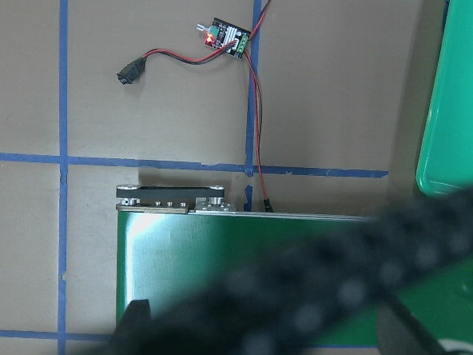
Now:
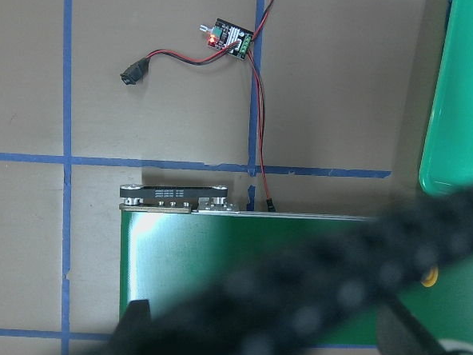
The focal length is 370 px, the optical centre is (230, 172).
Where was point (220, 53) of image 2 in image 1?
[218, 53]
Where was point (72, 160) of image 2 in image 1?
[68, 160]
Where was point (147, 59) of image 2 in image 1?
[144, 58]
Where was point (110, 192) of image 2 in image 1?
[107, 192]
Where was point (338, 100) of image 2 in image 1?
[335, 100]
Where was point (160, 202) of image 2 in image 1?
[157, 202]
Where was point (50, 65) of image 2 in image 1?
[46, 64]
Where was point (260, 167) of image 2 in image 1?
[257, 167]
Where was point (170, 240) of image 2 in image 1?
[167, 240]
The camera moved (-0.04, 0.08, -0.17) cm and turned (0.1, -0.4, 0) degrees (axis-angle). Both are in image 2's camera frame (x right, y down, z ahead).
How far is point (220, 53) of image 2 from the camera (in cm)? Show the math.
Same point in image 1: (218, 53)
Lens distortion: small
Without the rotation = (218, 53) rotated by (-0.1, 0.4, 0) degrees = (221, 54)
Disparity in x = 221 - 220 = 1 px, too small to triangulate
Depth: about 47.0 cm
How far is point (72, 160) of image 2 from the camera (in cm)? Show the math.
Same point in image 1: (68, 160)
Lens distortion: small
Without the rotation = (68, 160) rotated by (-0.1, 0.4, 0) degrees = (71, 161)
Disparity in x = 71 - 72 = -1 px, too small to triangulate
Depth: about 47.9 cm
